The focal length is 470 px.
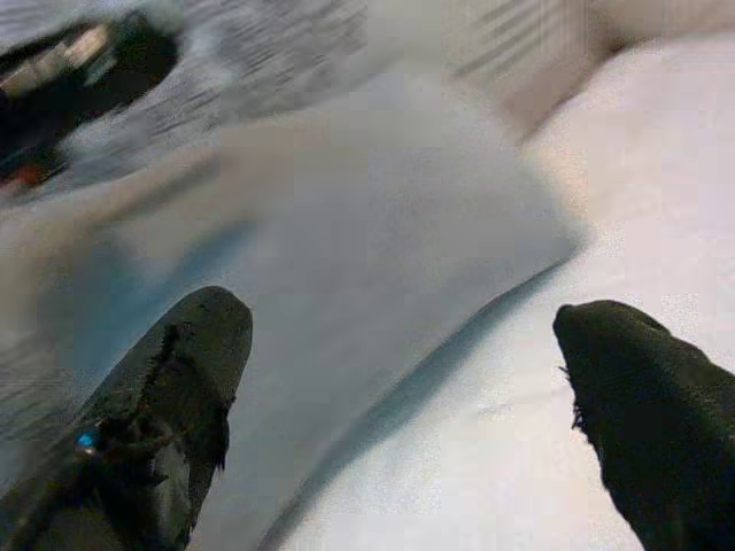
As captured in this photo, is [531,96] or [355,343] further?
[531,96]

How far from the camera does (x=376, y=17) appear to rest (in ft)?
1.441

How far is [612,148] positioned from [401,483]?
0.444m

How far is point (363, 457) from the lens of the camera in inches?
11.23

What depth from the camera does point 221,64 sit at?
1.193 feet

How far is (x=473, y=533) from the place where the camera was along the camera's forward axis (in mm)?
230

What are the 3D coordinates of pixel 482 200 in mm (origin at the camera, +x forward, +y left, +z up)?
(313, -79, 50)

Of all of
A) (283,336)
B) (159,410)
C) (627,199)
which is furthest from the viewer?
(627,199)

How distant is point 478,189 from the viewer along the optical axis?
1.029 feet

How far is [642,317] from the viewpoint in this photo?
3.34 inches

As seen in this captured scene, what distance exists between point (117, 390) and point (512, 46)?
2.069 feet

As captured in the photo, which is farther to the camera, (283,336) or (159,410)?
(283,336)

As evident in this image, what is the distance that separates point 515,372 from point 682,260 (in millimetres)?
162

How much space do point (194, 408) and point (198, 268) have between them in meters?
0.187

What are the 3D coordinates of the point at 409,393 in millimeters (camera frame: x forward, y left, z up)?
(313, -30, -80)

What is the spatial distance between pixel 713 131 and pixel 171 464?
607 mm

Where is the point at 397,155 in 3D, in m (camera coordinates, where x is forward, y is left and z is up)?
(0.296, -0.021, 0.076)

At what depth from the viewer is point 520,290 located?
14.00 inches

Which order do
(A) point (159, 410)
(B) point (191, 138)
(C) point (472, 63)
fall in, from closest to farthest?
(A) point (159, 410) < (B) point (191, 138) < (C) point (472, 63)

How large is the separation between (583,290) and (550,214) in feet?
0.204

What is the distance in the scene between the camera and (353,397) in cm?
26.7

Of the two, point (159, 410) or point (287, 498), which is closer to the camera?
point (159, 410)

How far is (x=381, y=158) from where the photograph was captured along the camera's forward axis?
29.1 centimetres
